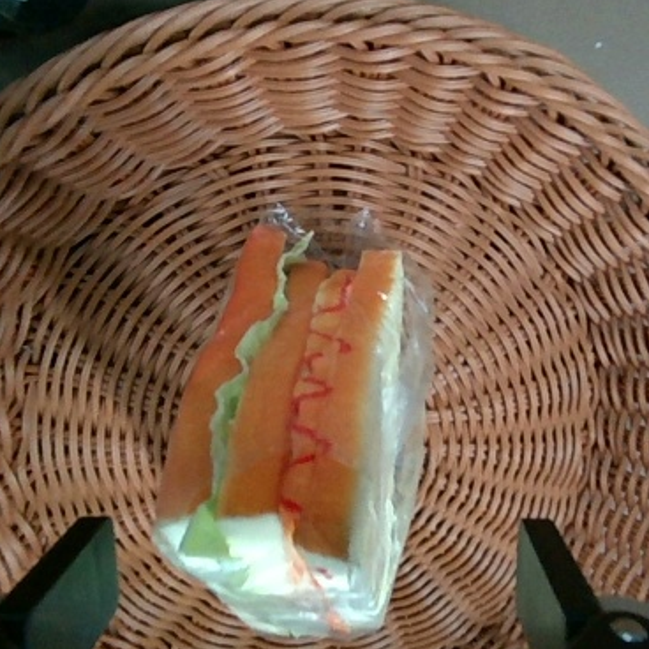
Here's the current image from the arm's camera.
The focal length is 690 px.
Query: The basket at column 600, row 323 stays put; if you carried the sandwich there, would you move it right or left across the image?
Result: right
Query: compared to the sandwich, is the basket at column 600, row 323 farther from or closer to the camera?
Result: farther
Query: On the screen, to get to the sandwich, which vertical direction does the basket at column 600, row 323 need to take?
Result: down
